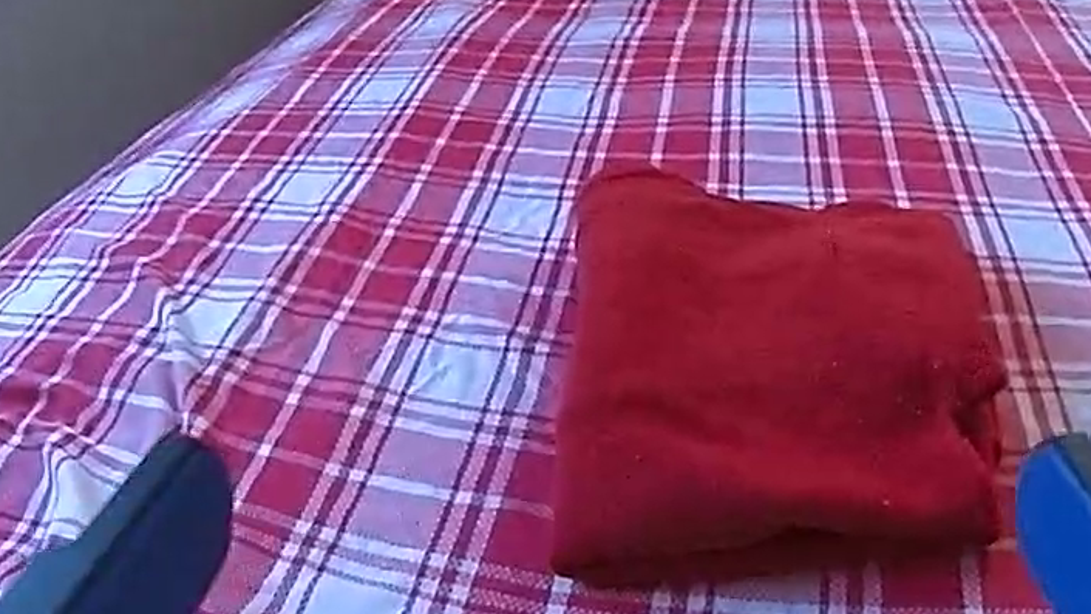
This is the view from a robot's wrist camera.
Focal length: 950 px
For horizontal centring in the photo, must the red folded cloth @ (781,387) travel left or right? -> left
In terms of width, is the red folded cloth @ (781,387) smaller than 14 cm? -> No
